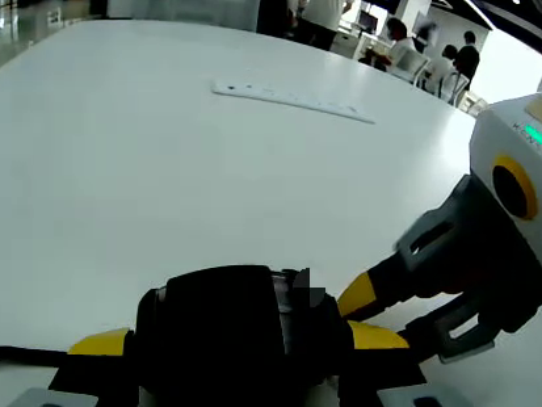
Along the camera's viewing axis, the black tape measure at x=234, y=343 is 74mm out.
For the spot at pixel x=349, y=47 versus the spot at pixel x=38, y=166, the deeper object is the spot at pixel x=349, y=47.
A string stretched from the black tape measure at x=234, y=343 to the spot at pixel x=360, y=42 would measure 3470mm.
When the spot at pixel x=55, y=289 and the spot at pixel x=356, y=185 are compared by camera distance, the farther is the spot at pixel x=356, y=185.
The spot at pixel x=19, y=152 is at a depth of 187mm.
